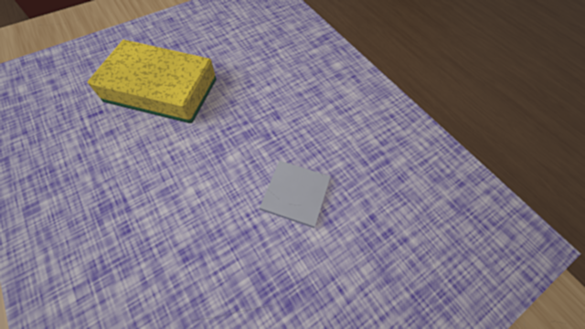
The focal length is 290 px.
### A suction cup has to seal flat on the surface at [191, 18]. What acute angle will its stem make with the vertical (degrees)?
0

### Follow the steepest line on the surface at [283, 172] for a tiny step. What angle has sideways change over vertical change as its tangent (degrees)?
90

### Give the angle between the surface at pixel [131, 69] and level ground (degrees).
0

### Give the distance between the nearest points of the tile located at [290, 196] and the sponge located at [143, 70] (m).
0.099

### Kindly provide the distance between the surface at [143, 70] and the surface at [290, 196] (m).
0.191

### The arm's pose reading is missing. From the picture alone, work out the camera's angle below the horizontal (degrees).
61

